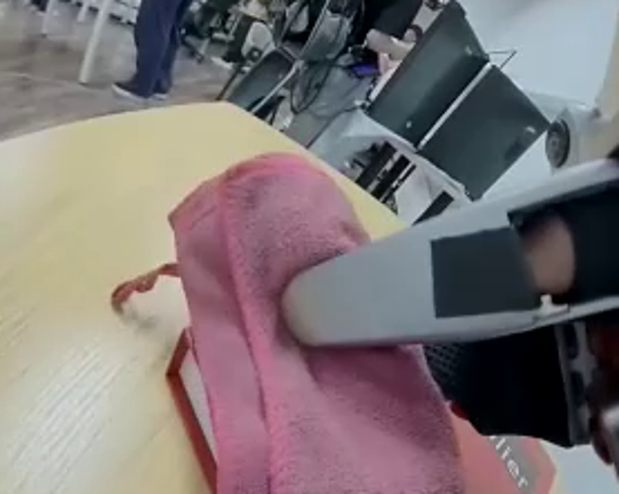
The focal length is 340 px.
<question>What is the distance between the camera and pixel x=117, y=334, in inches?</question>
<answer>around 5.7 in</answer>
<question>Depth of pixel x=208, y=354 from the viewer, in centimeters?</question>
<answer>around 11.5 cm</answer>
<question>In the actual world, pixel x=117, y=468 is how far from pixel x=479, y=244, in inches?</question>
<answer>around 5.6 in</answer>
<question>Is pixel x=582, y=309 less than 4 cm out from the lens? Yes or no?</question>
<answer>no</answer>
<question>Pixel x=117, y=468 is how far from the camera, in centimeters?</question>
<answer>around 9.7 cm</answer>
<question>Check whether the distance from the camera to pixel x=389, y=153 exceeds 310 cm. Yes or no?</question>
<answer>no</answer>
